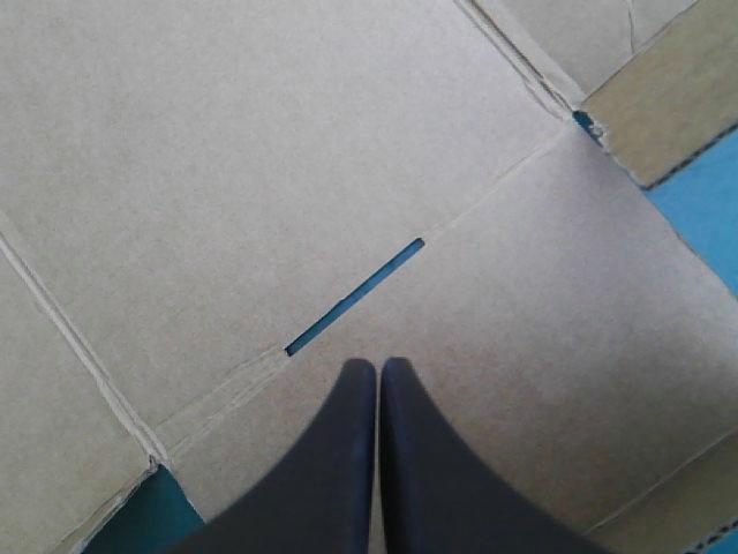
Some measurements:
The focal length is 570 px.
Need the left-right offset of the board at (231, 151) wrt the fingertips. In inches, please. A rough figure will do. Just the number. Count right as positive. It may not be in the frame, in which case answer "N/A".
Answer: -2
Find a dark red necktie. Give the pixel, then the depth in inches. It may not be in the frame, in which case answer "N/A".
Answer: N/A
